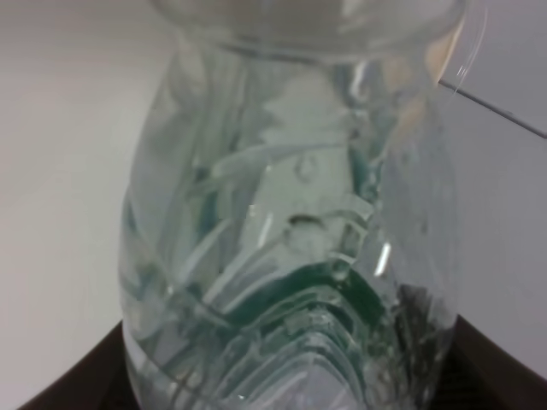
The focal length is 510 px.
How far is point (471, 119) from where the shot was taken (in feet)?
0.95

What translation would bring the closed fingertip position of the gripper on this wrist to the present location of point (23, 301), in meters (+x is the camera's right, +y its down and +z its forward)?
(-0.129, 0.016, 0.141)

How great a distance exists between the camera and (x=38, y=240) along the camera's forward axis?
24.3 centimetres

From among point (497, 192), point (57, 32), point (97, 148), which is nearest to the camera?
point (57, 32)

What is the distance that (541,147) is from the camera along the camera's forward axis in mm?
292

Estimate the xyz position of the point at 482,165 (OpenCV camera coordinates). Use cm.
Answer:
(12.0, -2.4, 29.4)

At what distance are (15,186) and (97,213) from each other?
0.174ft

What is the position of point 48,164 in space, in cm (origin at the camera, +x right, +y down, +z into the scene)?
(-9.6, -1.9, 22.3)

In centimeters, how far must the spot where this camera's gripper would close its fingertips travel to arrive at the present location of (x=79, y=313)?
21.7

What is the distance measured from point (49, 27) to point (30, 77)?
0.78 inches

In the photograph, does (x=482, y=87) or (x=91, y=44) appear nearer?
(x=91, y=44)

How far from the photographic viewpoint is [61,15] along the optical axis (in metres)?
0.19

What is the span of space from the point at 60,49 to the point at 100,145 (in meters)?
0.06

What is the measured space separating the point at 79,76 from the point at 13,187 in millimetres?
54

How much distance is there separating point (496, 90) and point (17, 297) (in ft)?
0.90

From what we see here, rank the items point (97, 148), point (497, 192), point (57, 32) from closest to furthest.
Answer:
point (57, 32)
point (97, 148)
point (497, 192)

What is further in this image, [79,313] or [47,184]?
[79,313]

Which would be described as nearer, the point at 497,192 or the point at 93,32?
the point at 93,32

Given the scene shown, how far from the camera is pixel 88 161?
241mm

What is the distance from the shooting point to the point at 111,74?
222mm

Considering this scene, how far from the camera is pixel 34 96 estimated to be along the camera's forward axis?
0.20m

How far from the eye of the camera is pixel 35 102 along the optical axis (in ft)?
0.66

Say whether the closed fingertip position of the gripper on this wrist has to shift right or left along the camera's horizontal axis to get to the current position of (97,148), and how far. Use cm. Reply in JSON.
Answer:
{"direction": "left", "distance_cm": 8.6}

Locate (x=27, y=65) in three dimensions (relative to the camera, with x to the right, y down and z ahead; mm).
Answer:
(-88, -52, 189)

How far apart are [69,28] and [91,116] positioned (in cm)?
4.4

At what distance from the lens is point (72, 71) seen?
20.6 centimetres
